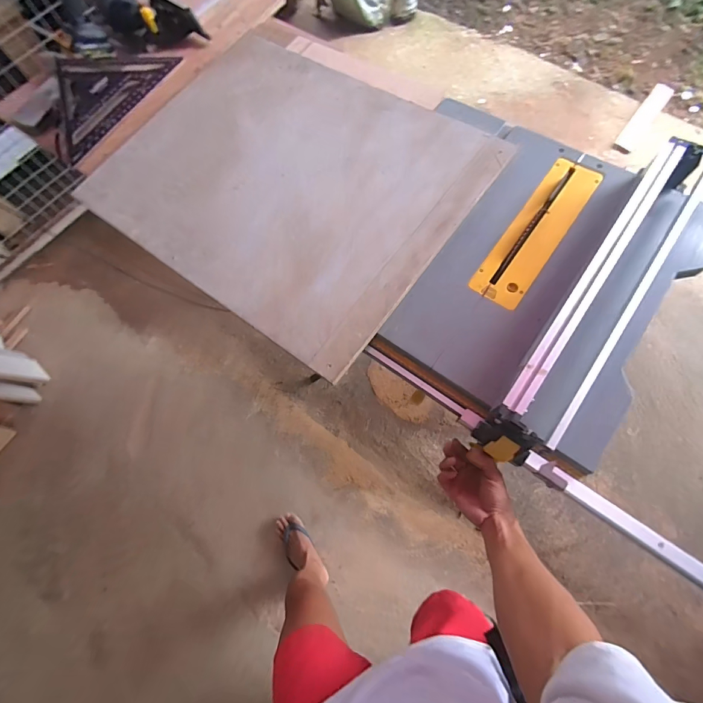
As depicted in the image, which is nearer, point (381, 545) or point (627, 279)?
point (627, 279)

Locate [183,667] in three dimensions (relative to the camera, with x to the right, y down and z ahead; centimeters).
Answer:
(-56.5, 106.3, 121.9)

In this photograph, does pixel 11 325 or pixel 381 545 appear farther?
pixel 11 325

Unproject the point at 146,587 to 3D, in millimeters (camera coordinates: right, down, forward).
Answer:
(-720, 828, 1271)

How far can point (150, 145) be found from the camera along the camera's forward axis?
0.841 metres

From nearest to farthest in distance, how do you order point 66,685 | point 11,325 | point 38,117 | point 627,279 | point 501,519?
point 501,519 → point 627,279 → point 38,117 → point 66,685 → point 11,325

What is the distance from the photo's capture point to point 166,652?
123.9cm

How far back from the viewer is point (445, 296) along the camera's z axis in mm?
669

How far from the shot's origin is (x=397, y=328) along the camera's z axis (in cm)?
65.4

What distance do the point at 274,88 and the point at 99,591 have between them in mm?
1662

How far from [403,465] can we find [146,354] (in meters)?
1.217

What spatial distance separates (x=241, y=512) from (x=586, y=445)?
114.7cm

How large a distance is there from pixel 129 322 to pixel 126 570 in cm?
102.1

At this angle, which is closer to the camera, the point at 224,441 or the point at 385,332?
the point at 385,332

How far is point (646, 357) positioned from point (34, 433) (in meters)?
2.474

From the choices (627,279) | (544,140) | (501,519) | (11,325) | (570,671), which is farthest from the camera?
(11,325)

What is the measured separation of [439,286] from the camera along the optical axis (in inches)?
26.53

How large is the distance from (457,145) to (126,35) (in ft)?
3.406

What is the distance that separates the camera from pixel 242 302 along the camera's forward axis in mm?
668

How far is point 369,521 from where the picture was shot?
1.290 metres

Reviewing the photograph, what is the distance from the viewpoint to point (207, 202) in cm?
78.7

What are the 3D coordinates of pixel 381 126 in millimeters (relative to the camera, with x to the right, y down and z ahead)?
(66, -488, 787)

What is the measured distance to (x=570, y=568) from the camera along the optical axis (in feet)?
4.146
